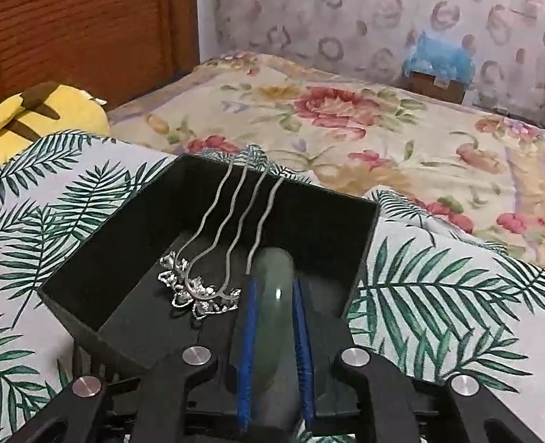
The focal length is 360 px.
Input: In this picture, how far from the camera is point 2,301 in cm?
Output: Depth: 19.2 cm.
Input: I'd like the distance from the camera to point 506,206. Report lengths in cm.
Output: It's roughly 70.7 cm from the lens.
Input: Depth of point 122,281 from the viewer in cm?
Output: 19.0 cm from the camera.
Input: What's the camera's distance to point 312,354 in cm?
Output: The depth is 8.4 cm.
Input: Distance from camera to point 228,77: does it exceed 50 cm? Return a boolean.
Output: true
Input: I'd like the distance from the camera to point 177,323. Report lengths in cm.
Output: I'd say 18.6 cm.
